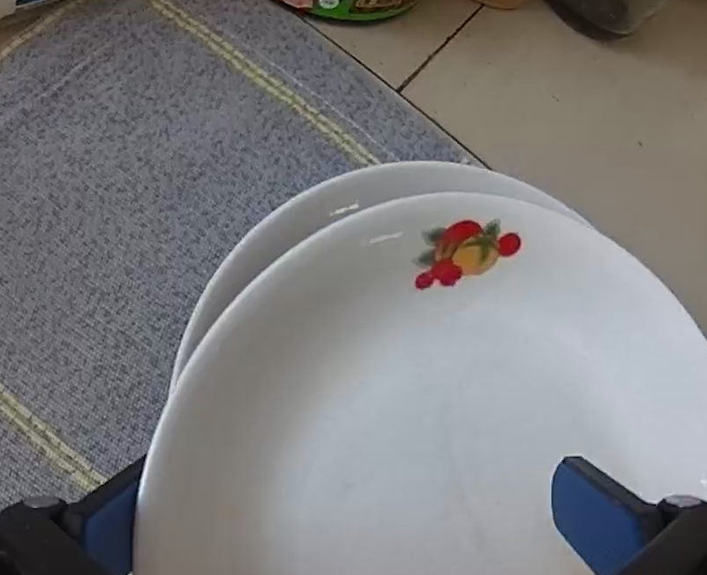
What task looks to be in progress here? Picking up or stacking plates
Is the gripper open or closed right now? Open, jaws wide apart
I'm wondering how far the grey mat located at 21,210 is from the held plate located at 418,404. 13.9cm
Find how much deeper the grey mat located at 21,210 is than the held plate located at 418,404 in this image. 2.9cm
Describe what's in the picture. Two overlapping white plates, the top one with a fruit design, sit between the gripper's blue-padded jaws, with a grey mat with yellow stripes and a beige tiled surface below.
Work out how far the spot at pixel 112,278 is from the camera's viewpoint. 19.8cm
